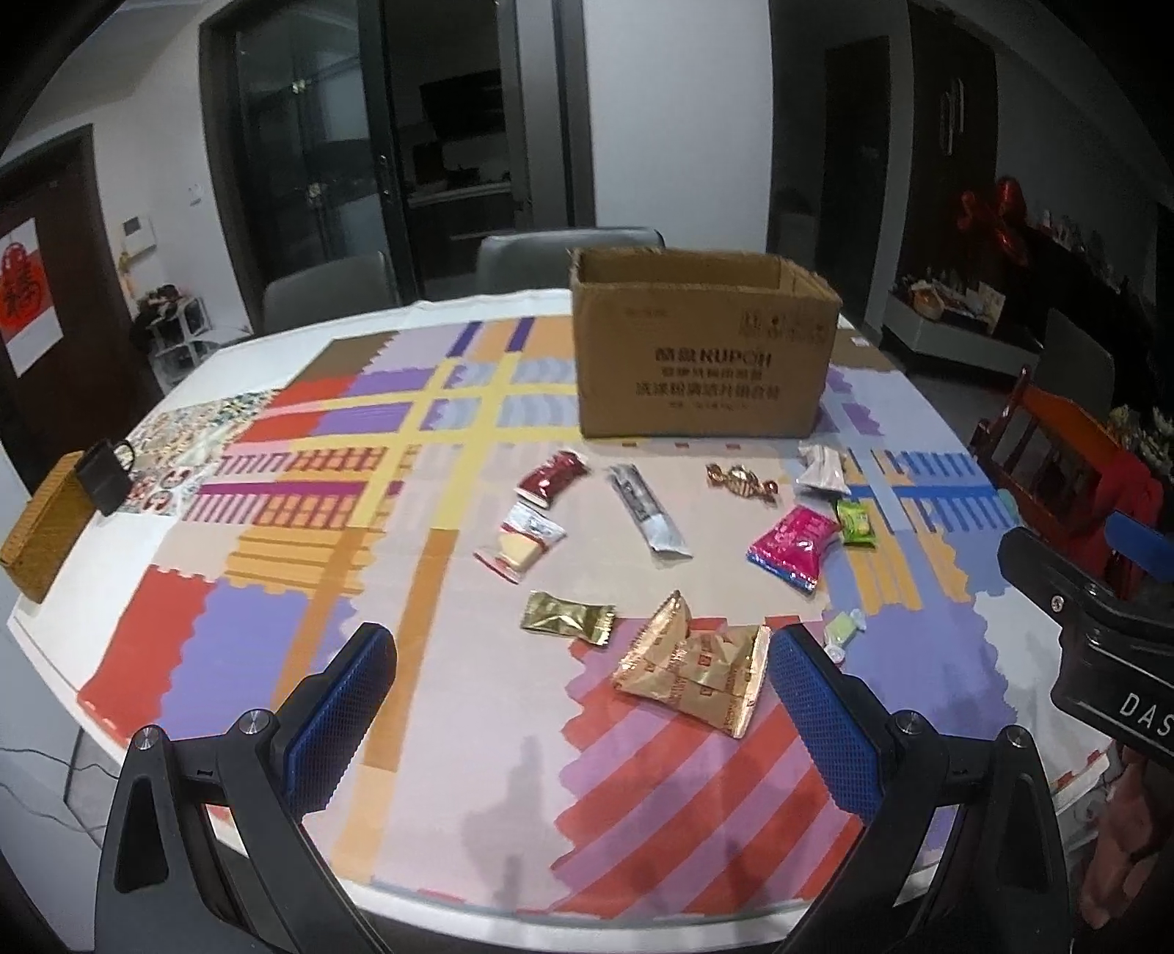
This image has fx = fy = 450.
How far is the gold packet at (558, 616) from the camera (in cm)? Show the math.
Actual span: about 6.0 cm
Opposite edges: (524, 609), (612, 627)
Span in the image = sqrt((612 - 524)^2 + (627 - 609)^2) = 90 px
Distance = focal length * actual span / span in the image = 450 * 6.0 / 90 = 30.0 cm
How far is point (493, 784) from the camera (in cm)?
21.2
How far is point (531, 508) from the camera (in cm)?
36.9
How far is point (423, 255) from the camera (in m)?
3.112
